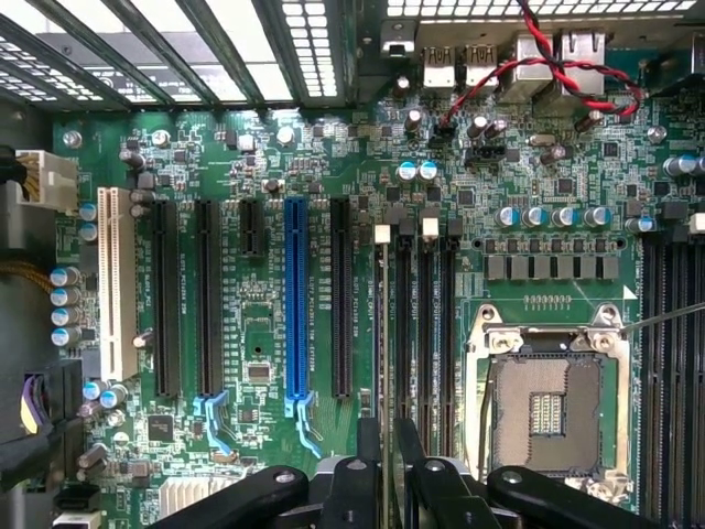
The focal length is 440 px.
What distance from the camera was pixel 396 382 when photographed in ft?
0.661

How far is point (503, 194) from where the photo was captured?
200 millimetres

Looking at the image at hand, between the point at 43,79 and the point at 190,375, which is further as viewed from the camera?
the point at 190,375

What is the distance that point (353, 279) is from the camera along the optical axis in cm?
20.2

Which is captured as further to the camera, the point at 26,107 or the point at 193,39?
the point at 26,107

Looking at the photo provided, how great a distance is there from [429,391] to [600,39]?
163 mm

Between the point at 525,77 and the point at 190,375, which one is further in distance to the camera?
the point at 190,375

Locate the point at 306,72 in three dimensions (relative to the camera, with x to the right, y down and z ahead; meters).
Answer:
(-0.017, -0.074, 0.163)

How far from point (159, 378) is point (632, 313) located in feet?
0.725

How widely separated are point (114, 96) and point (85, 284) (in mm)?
87

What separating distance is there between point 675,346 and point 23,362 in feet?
0.972

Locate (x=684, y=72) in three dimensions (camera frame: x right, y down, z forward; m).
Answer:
(0.137, -0.081, 0.177)

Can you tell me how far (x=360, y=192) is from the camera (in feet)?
0.661

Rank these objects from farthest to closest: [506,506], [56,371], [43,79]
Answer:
[56,371] > [43,79] > [506,506]

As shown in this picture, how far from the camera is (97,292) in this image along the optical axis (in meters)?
0.203

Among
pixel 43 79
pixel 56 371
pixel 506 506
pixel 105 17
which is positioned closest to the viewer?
pixel 506 506

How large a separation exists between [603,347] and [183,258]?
0.654ft

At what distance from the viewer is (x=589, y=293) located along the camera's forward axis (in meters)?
0.200

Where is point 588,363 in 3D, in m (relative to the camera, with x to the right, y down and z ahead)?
(0.110, 0.044, 0.200)

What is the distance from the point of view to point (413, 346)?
0.201m

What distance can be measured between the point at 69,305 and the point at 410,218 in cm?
16.2

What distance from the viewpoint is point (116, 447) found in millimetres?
206

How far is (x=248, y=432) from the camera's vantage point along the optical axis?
0.205 meters
